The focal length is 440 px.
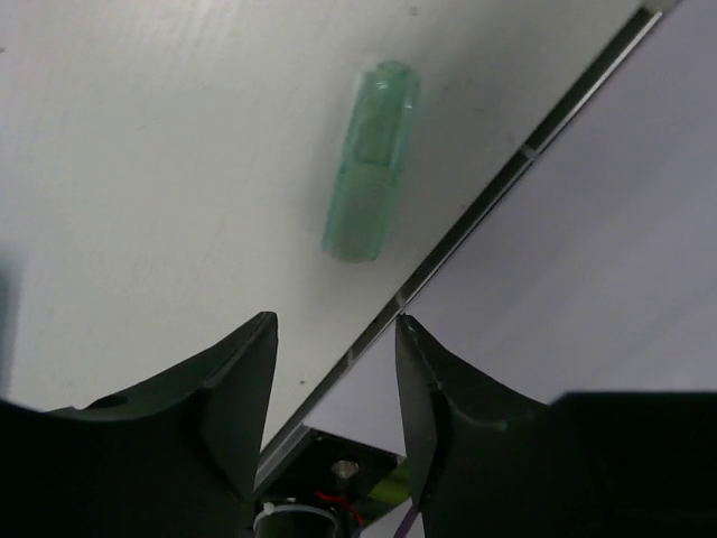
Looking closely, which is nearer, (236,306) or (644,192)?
(644,192)

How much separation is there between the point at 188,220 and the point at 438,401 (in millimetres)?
163

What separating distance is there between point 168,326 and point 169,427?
0.195 m

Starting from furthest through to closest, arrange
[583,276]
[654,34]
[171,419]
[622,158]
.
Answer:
[583,276] → [622,158] → [654,34] → [171,419]

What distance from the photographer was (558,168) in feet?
0.617

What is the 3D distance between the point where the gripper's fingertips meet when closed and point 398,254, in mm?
78

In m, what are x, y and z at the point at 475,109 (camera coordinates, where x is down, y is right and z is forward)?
(-0.065, 0.050, 0.175)

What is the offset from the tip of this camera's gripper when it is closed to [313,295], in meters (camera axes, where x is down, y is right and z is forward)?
(-0.005, -0.014, 0.082)

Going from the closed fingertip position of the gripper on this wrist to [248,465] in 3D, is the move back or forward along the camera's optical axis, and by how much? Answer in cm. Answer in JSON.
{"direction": "back", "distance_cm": 3.7}

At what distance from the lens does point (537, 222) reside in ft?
0.669

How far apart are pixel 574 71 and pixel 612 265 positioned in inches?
3.98

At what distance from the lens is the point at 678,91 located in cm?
17.0

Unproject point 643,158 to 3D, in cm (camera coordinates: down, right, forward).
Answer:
(-4.9, 12.5, 18.6)

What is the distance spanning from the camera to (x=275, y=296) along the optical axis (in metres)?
0.232

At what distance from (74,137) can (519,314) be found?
228 millimetres

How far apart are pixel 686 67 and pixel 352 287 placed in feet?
0.540

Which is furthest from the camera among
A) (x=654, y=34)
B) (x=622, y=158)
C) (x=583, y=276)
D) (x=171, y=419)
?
(x=583, y=276)

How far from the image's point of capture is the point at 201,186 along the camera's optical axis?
19.4cm

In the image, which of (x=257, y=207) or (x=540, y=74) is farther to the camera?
(x=257, y=207)

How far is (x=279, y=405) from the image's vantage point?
28.6 cm

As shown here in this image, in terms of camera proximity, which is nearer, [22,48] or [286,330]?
[22,48]

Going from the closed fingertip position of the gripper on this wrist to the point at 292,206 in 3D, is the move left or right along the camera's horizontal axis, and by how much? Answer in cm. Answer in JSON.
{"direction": "left", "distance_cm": 2.1}

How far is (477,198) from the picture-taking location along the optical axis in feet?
0.651

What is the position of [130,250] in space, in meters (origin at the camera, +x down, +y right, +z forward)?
(-0.011, -0.107, 0.214)

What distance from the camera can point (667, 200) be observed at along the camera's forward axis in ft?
0.648

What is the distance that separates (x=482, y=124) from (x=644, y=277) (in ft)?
0.409

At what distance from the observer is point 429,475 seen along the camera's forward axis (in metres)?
0.083
